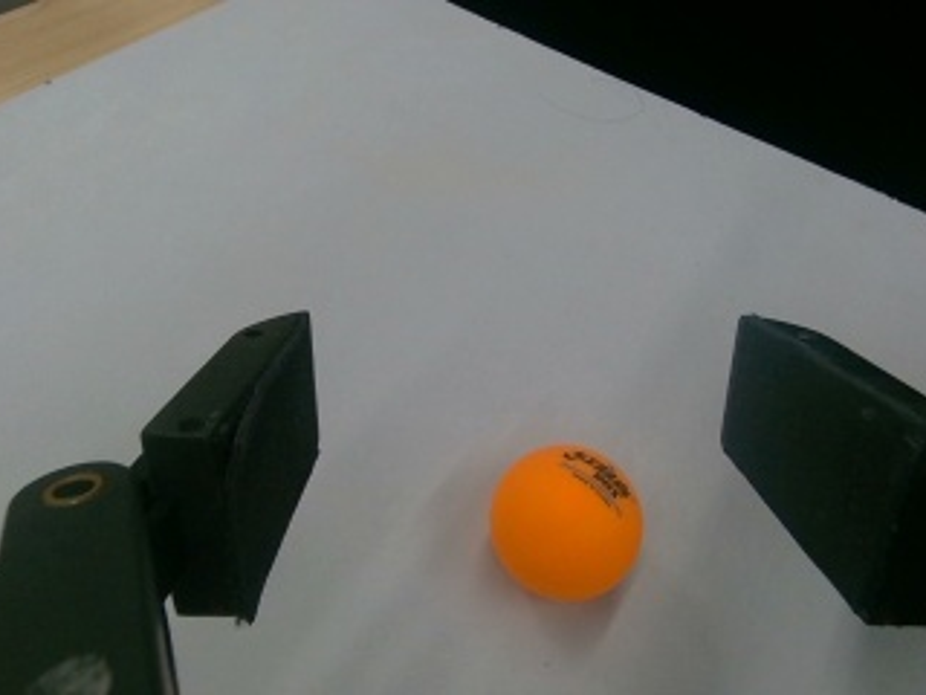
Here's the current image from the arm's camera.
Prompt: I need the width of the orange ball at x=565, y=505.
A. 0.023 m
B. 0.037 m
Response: B

